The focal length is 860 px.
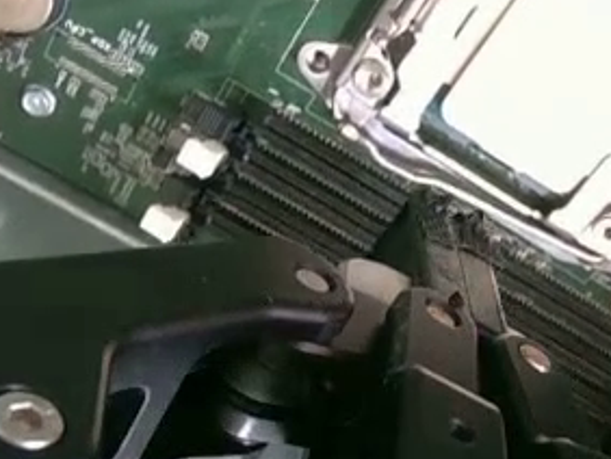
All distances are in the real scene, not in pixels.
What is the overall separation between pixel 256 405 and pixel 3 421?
0.138 feet

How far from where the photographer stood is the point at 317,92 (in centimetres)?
20.6

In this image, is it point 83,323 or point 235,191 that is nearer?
point 83,323

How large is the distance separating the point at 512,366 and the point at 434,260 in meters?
0.025

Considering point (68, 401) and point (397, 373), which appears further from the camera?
point (397, 373)

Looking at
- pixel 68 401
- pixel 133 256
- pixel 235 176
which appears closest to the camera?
pixel 68 401

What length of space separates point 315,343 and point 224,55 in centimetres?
11.3

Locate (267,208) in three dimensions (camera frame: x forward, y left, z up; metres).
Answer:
(0.220, 0.009, 0.005)

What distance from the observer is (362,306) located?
0.122 metres

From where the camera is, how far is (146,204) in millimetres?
228

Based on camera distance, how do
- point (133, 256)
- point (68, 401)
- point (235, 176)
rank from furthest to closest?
point (235, 176)
point (133, 256)
point (68, 401)

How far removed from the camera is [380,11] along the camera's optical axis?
19.1 centimetres

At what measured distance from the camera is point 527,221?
8.33 inches

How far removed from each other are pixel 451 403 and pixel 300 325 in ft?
0.070

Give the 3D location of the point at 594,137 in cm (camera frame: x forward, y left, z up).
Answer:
(19.5, -6.6, 2.1)

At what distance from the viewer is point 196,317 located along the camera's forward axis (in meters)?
0.094

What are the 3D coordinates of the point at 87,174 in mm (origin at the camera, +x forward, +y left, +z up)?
(226, 55, 14)

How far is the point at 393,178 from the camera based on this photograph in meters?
0.214

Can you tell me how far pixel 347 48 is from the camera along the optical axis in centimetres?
20.0

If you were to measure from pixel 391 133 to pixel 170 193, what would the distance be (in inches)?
2.13

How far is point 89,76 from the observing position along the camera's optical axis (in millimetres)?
213

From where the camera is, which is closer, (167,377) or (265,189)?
(167,377)
